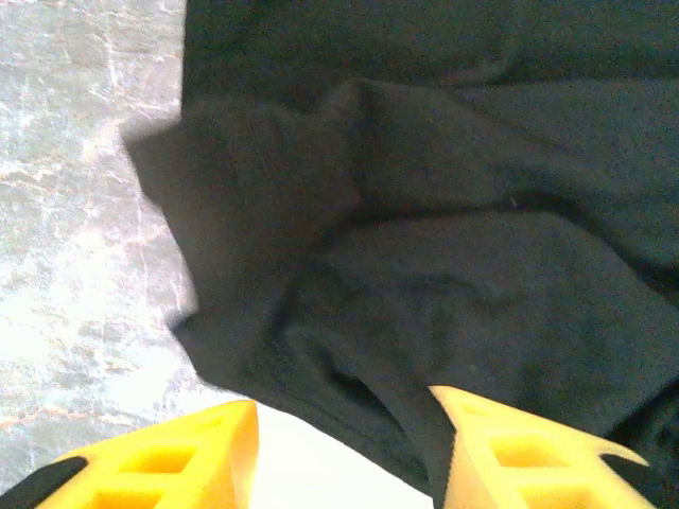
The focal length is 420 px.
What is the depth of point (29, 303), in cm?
19.2
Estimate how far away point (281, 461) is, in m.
0.206
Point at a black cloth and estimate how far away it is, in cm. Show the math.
Pixel: (389, 243)
Edge pixels: (403, 85), (403, 478)
Size in the image = 478 - 85 = 393 px
Actual size ≈ 17.3 cm
Distance = focal length * actual size / size in the image = 420 * 17.3 / 393 = 18.5 cm
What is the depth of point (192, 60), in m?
0.184
